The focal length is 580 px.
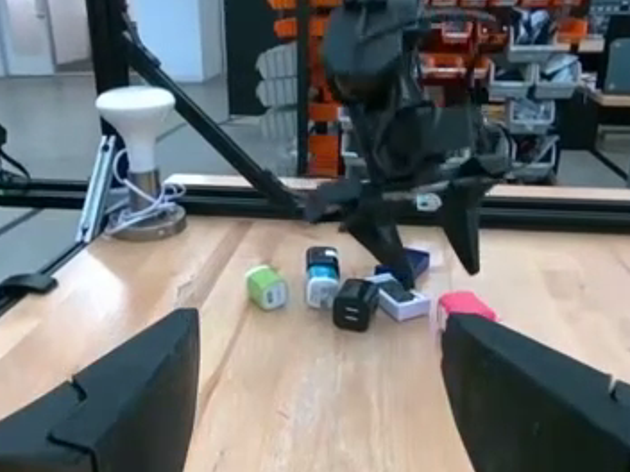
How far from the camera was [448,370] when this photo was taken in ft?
0.343

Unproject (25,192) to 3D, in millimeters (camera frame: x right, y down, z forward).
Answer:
(-425, -64, 814)

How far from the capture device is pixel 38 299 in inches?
21.84

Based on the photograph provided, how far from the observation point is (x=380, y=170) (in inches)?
19.35

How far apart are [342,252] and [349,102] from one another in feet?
0.745

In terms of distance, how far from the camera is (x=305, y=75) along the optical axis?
2.725 meters

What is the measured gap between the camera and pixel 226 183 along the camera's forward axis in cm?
83.9

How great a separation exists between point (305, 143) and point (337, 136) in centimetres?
16.8

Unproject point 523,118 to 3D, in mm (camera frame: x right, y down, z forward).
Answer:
(775, -441, 2246)

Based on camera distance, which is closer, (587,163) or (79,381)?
(79,381)

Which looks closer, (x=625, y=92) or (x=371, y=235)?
(x=371, y=235)

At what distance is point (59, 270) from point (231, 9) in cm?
450.8

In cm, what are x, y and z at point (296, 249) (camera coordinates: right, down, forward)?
(-2.4, 1.5, 67.4)

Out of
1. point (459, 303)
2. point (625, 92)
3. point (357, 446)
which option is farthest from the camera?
point (625, 92)

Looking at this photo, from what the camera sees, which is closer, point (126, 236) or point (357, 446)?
point (357, 446)

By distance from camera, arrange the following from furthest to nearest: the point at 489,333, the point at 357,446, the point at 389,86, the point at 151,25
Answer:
the point at 151,25 → the point at 389,86 → the point at 357,446 → the point at 489,333

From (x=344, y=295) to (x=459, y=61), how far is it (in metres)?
1.950

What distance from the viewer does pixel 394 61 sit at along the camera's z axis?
1.462 feet

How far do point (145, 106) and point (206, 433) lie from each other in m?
0.403

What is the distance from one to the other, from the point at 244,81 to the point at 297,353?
15.160ft

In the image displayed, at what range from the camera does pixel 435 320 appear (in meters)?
0.532

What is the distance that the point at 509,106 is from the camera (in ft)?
7.364

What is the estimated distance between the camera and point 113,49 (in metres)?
0.703
